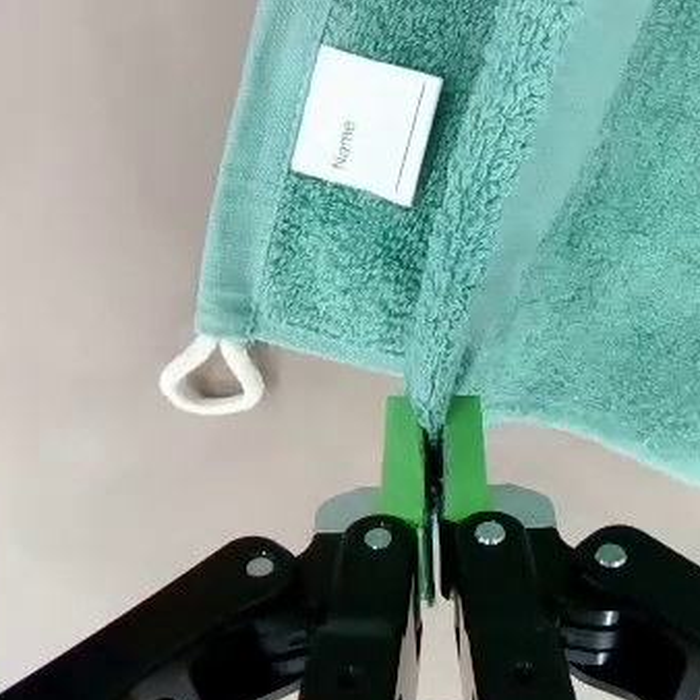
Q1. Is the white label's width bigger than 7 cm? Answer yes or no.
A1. no

